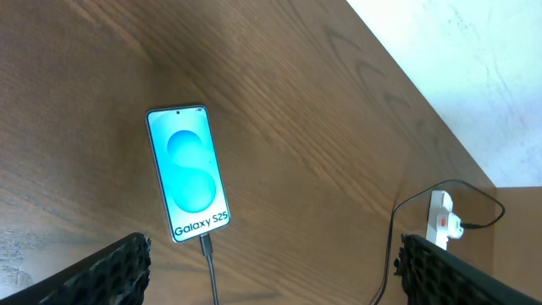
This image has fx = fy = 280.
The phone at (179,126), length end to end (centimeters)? 14.5 cm
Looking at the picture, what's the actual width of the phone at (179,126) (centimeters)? 6.7 cm
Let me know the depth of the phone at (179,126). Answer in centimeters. 30.7 cm
